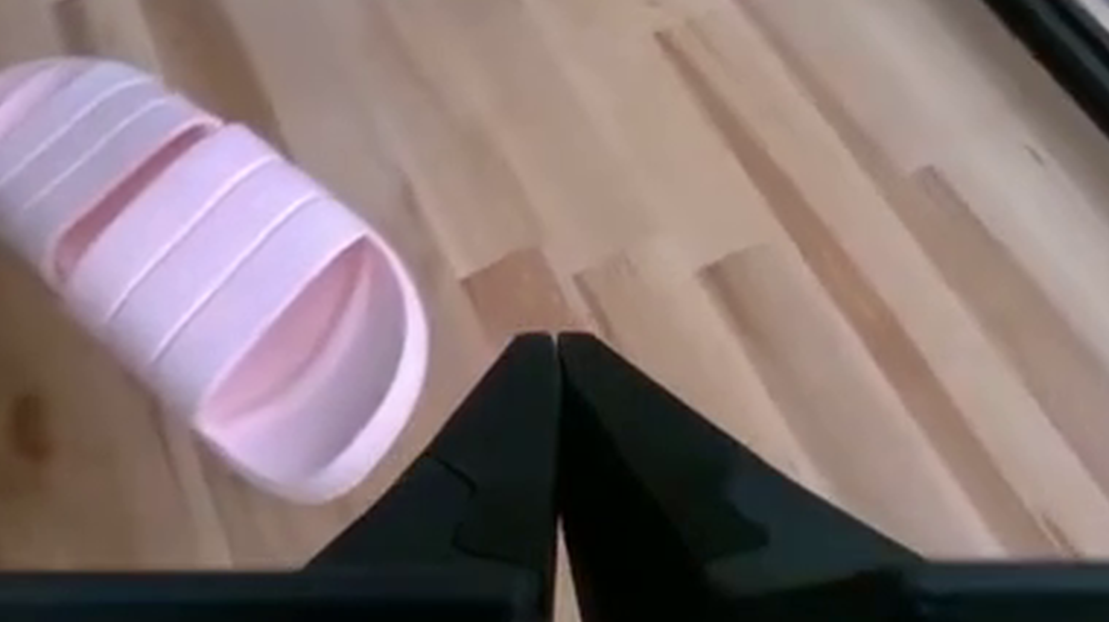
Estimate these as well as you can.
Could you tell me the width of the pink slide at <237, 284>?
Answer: Around 3.7 in across.
